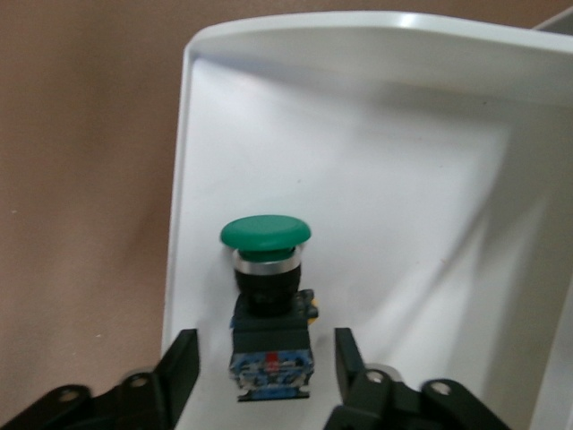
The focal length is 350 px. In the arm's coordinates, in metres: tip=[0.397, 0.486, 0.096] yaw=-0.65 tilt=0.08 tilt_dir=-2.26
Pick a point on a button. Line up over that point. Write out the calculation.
Button: pixel (265, 308)
Going straight down, the gripper lands at: (265, 342)
Offset right in the picture ≈ 0.001 m
Offset up in the picture ≈ 0.021 m
Picture right, in the arm's axes = (cos(yaw), sin(yaw)) = (cos(-0.65), sin(-0.65)) = (0.796, -0.605)
Picture up, in the arm's axes = (-sin(yaw), cos(yaw)) = (0.605, 0.796)
Move = offset right × picture right + offset up × picture up = 0.001 × (0.796, -0.605) + 0.021 × (0.605, 0.796) = (0.014, 0.016) m
New position = tip + move = (0.397, 0.486) + (0.014, 0.016) = (0.411, 0.502) m
Length of the move = √(0.014² + 0.016²) = 0.021 m
Lined up before the move (within 0.02 m)? 0.021 ≥ 0.02, so no
